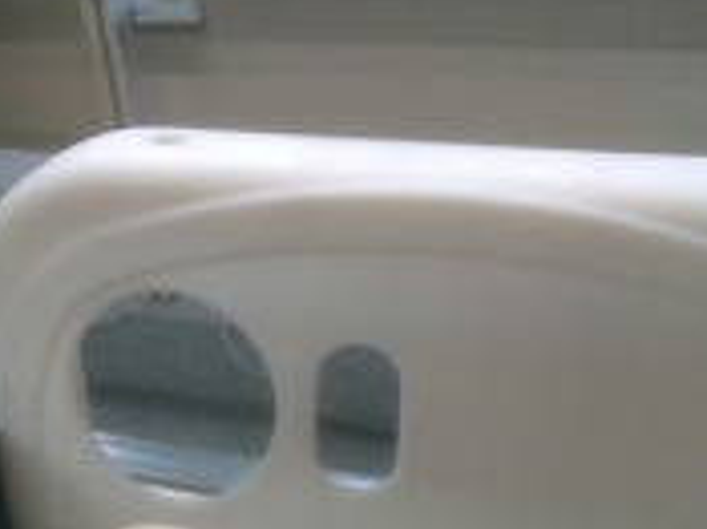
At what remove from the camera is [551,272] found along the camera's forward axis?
0.065 metres

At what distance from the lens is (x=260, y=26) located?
153.0cm

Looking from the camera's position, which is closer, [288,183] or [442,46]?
[288,183]

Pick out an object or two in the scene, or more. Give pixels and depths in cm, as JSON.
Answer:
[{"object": "cream phone case", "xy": [474, 478], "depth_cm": 7.1}]

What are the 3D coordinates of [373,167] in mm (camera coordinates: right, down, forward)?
(1, -7, 67)

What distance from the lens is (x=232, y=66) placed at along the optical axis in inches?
62.30

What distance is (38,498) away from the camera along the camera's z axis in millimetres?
79

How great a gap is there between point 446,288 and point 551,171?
1.1 cm

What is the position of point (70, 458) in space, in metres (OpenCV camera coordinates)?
(-0.025, 0.017, 0.077)

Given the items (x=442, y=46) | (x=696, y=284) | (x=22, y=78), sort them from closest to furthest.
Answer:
(x=696, y=284)
(x=442, y=46)
(x=22, y=78)

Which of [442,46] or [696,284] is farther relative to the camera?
[442,46]

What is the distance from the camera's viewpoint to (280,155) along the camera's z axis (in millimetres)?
69

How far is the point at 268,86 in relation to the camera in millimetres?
1581

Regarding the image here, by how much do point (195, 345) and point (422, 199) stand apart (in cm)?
170.9

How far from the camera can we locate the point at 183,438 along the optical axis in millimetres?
1483

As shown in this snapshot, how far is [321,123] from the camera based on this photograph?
5.209 feet

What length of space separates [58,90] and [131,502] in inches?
68.75

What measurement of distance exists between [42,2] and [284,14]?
46.4 cm
